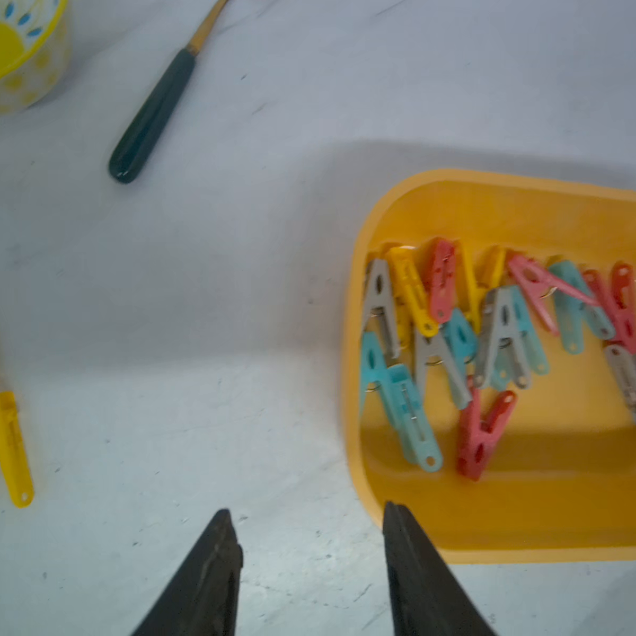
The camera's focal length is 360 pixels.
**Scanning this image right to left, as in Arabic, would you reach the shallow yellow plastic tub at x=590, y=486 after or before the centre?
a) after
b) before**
b)

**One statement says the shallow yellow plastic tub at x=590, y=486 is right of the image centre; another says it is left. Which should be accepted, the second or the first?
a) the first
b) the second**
a)

